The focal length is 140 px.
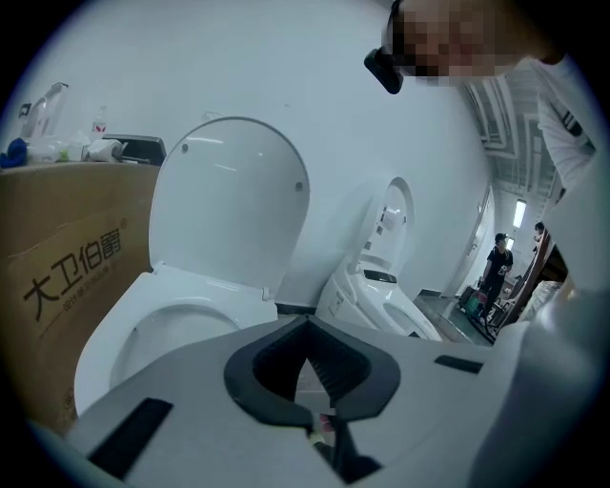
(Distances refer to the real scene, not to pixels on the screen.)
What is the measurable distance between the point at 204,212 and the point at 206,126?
0.194 metres

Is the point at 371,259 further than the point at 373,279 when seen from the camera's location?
Yes

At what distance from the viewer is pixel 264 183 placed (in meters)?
0.302

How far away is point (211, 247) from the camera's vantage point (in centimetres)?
30.6

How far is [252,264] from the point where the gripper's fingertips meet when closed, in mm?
278

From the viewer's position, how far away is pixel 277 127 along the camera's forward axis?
48.6cm

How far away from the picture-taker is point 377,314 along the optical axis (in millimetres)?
472

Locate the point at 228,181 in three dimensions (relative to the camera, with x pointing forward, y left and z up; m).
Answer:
(0.278, 0.170, 0.138)

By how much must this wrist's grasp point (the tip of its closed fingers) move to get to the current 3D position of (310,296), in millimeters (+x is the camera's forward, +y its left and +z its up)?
(750, -19, -271)

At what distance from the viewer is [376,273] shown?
0.665 m

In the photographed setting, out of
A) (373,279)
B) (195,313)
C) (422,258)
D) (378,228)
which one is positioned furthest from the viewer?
(422,258)

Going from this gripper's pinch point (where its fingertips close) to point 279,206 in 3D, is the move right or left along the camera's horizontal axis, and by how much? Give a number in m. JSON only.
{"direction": "left", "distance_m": 0.069}

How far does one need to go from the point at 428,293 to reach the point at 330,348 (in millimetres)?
2153

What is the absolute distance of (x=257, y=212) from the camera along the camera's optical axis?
1.039 ft

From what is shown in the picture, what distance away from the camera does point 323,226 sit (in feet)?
2.325

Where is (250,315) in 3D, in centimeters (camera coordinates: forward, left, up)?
(30.8, 13.2, -16.9)

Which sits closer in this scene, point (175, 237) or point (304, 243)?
point (175, 237)

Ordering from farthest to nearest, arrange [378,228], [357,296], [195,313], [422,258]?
[422,258] → [378,228] → [357,296] → [195,313]

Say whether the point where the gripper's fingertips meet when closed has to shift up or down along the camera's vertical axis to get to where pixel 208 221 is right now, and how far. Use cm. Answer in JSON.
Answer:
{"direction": "up", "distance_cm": 10.6}

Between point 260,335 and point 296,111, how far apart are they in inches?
28.82

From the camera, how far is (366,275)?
2.024 feet

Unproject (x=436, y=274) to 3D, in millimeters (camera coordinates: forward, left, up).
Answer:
(1364, -1560, -365)

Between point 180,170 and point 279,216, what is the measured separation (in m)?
0.253

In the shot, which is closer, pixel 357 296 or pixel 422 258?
pixel 357 296

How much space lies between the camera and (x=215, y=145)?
0.804 feet

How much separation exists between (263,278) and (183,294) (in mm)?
201

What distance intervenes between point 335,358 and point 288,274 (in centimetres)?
70.5
